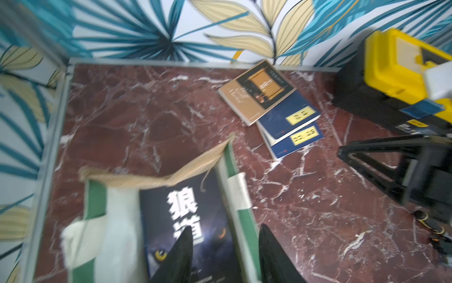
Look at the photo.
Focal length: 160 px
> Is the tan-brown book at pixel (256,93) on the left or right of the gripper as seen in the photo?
right
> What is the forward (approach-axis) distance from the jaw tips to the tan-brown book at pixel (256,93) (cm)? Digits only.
43.6
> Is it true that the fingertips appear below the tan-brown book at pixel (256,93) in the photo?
yes
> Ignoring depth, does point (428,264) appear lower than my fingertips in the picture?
yes
